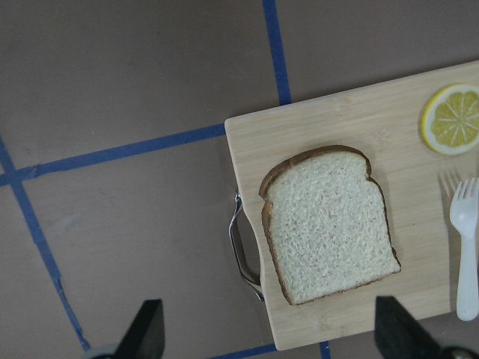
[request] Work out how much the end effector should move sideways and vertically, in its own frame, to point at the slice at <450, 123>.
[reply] 6.3 in right, then 3.6 in up
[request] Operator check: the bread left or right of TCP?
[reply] Right
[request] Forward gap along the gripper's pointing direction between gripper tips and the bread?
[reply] 5.8 in
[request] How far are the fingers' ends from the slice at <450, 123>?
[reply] 8.9 in
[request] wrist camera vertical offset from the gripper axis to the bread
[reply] 0.3 in up
